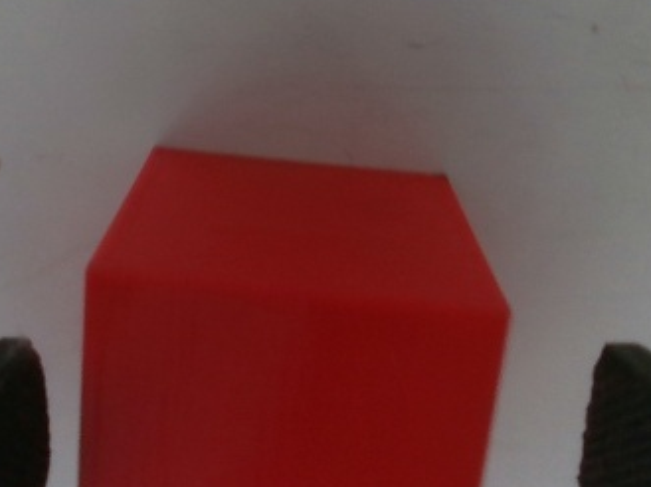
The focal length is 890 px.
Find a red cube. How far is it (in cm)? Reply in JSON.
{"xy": [299, 309], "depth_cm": 10.5}
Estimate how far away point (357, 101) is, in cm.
14.7
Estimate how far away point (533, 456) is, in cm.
16.7
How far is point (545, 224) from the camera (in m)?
0.15
